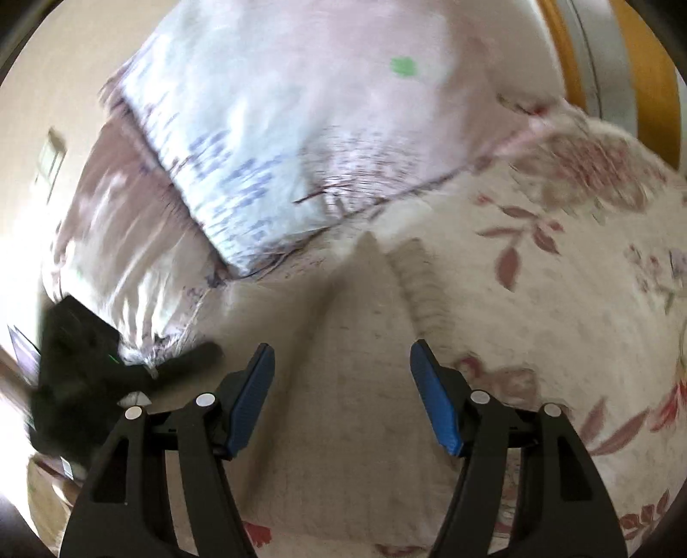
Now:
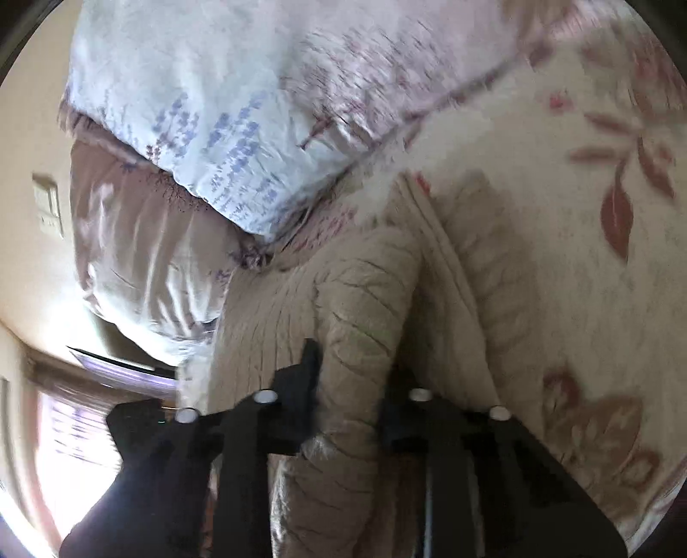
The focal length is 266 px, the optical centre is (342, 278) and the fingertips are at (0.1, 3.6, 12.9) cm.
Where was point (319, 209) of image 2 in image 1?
[291, 257]
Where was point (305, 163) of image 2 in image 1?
[294, 217]
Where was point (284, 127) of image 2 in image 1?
[289, 185]
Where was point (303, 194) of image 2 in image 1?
[284, 241]
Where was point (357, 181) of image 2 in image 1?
[327, 241]
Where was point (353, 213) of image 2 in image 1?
[319, 262]
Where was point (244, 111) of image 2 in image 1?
[267, 162]
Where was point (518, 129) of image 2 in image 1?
[451, 215]
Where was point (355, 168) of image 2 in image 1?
[327, 232]
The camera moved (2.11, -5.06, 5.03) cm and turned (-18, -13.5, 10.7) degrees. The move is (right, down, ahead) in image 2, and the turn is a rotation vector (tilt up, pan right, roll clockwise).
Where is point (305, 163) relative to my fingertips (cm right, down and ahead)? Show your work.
Same point in image 1: (294, 217)
Lens distortion: too large to triangulate
Estimated depth: about 19.6 cm
Right of the camera: about -2.9 cm
Down from the camera: about -9.2 cm
Offset = (right, down, depth) - fingertips = (-2.9, -9.2, 19.6) - (0.1, 3.6, 12.9) = (-3.0, -12.8, 6.7) cm
Is that point where the fingertips would close? no
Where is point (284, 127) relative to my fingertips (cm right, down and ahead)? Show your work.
Same point in image 1: (289, 185)
Lens distortion: significant, but it mostly cancels in the depth
Without the rotation = (289, 185) rotated by (18, 13.5, -10.7) degrees = (322, 89)
Disparity in x = 322 - 284 = 38 px
Pixels from centre = 322 - 342 = -20 px
Depth = (focal length * move right - pixels from centre * move ahead) / disparity = (266 * 2.11 - (-20) * 5.03) / 38 = (561.26 - (-100.6)) / 38 = 661.86 / 38 = 17.4 cm
Right of the camera: about -4.4 cm
Down from the camera: about -11.4 cm
Offset = (right, down, depth) - fingertips = (-4.4, -11.4, 17.4) - (0.1, 3.6, 12.9) = (-4.5, -15.0, 4.5) cm
Is that point where the fingertips would close? no
